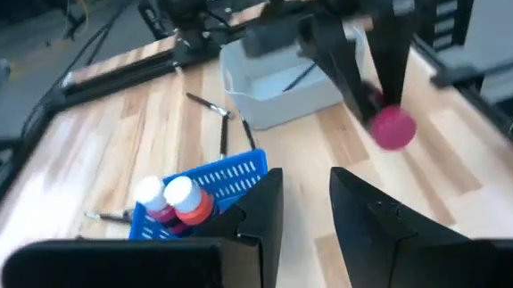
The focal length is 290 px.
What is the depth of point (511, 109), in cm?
34.0
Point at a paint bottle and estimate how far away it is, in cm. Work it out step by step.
Pixel: (195, 206)
Edges: (176, 211), (203, 191)
Size in the image = √((203 − 176)² + (211 − 191)²) = 34 px
Physical size ≈ 3.0 cm
Depth = focal length × physical size ÷ size in the image = 290 × 3.0 ÷ 34 = 25.6 cm
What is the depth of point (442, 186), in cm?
29.9
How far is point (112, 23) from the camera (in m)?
3.580
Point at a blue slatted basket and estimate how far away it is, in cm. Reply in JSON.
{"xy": [229, 176], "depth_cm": 33.9}
